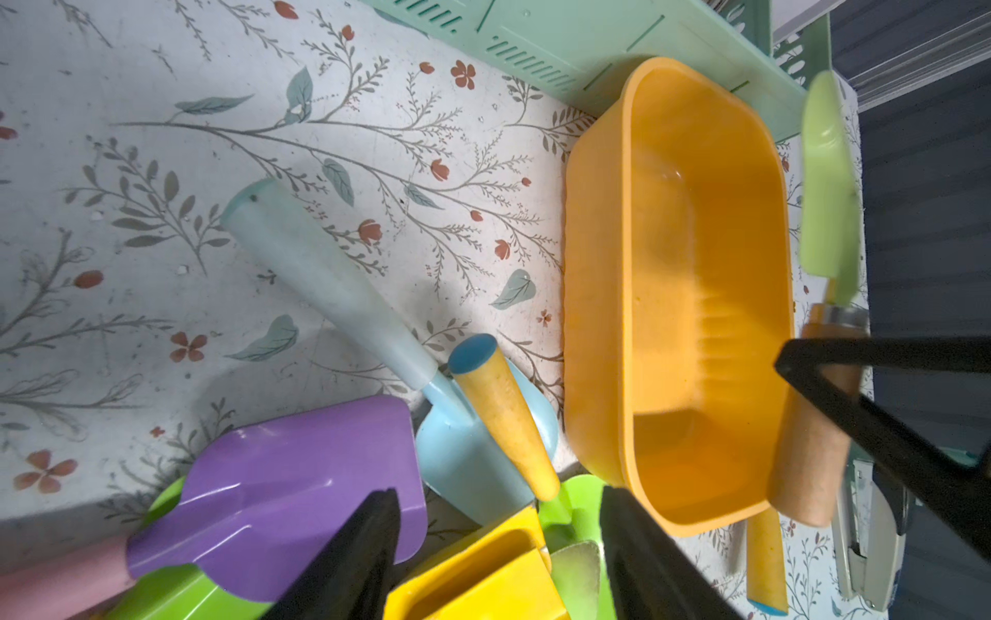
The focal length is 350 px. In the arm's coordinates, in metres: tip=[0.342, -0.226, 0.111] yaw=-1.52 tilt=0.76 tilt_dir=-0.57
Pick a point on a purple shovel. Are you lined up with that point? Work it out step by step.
Purple shovel: at (280, 481)
Where the gripper would land if lowered straight down: (422, 449)
Error right in the picture ≈ -0.053 m
Error up in the picture ≈ -0.006 m
Picture right, in the arm's axes = (cos(yaw), sin(yaw)) = (cos(-1.52), sin(-1.52)) = (0.051, -0.999)
Picture up, in the arm's axes = (-sin(yaw), cos(yaw)) = (0.999, 0.051)
Move = error right × picture right + error up × picture up = -0.053 × (0.051, -0.999) + (-0.006) × (0.999, 0.051) = (-0.009, 0.053) m
Target = tip + move = (0.342, -0.226) + (-0.009, 0.053) = (0.333, -0.173) m
Distance to move = √((-0.009)² + 0.053²) = 0.054 m
Lined up (within 0.02 m)? 0.054 ≥ 0.02, so no
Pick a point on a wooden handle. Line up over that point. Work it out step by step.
Wooden handle: at (813, 444)
Where the gripper would land if lowered straight down: (422, 449)
Error right in the picture ≈ 0.151 m
Error up in the picture ≈ 0.001 m
Picture right, in the arm's axes = (cos(yaw), sin(yaw)) = (cos(-1.52), sin(-1.52)) = (0.051, -0.999)
Picture up, in the arm's axes = (-sin(yaw), cos(yaw)) = (0.999, 0.051)
Move = error right × picture right + error up × picture up = 0.151 × (0.051, -0.999) + 0.001 × (0.999, 0.051) = (0.009, -0.151) m
Target = tip + move = (0.342, -0.226) + (0.009, -0.151) = (0.351, -0.377) m
Distance to move = √(0.009² + (-0.151)²) = 0.151 m
Already lined up (within 0.02 m)? 0.151 ≥ 0.02, so no
